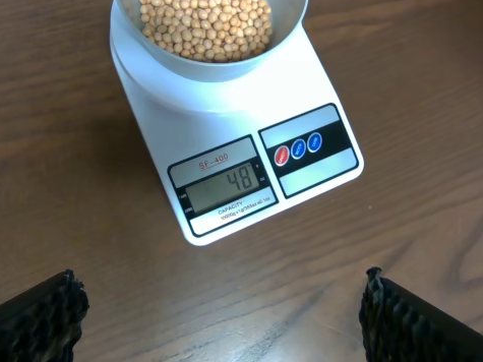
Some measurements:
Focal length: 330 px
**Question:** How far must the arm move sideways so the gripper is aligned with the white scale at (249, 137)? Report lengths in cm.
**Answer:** 1.8 centimetres right

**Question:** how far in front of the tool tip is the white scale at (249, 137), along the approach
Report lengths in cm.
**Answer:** 16.6 centimetres

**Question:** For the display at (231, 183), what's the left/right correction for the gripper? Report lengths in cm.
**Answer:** 0.4 centimetres right

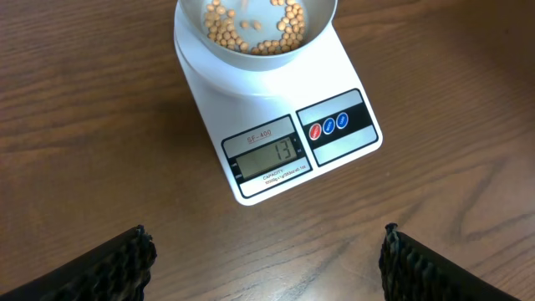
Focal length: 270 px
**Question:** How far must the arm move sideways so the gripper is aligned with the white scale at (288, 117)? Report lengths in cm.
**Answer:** 1.8 centimetres right

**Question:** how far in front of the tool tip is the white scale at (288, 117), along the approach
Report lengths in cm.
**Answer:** 16.4 centimetres

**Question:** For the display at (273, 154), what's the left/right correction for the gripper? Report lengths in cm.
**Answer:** 0.4 centimetres right

